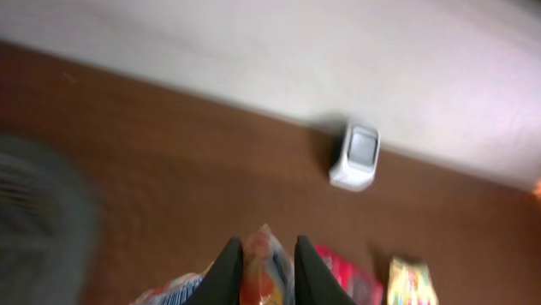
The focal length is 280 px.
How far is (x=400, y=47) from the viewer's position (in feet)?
1.546

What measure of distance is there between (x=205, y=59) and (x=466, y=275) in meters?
0.795

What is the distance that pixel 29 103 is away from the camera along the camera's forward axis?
1.566 feet

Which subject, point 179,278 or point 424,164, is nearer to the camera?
point 179,278

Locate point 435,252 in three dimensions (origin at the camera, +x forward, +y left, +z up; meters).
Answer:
(0.673, -0.405, -0.245)

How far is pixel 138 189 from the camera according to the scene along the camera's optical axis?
48.3cm

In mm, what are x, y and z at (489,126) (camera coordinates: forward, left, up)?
(650, -520, 62)

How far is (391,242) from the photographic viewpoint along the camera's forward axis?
2.088 feet

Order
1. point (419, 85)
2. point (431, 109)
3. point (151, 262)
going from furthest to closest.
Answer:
point (431, 109) → point (419, 85) → point (151, 262)

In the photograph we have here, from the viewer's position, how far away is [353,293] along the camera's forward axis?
51.3 cm

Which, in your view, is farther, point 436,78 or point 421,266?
point 421,266

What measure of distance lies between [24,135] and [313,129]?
1.855ft

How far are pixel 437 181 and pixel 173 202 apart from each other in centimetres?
71.6

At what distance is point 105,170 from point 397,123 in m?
0.629

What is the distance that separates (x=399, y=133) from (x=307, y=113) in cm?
24.7

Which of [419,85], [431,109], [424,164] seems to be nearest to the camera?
[419,85]

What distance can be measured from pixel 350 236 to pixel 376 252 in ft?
0.230

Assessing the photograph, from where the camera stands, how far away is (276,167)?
60.7 cm

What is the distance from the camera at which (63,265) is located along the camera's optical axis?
1.232ft

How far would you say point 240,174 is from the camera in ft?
1.865

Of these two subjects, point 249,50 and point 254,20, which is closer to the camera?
point 254,20

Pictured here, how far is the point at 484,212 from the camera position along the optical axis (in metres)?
0.809

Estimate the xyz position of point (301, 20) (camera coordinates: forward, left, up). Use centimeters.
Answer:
(44.0, -5.0, 21.0)
